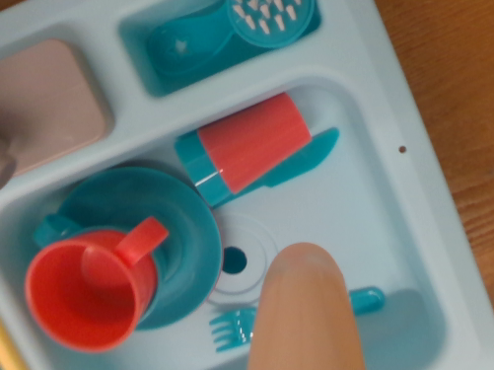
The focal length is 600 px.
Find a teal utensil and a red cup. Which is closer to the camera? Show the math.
Teal utensil: pixel (267, 9), depth ~ 27.5 cm
Red cup: pixel (92, 280), depth ~ 33.4 cm
Comparison: 27.5 < 33.4
Closer to the camera: teal utensil
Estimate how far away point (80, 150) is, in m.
0.29
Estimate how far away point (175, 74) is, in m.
0.32
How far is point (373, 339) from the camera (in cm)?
36.8
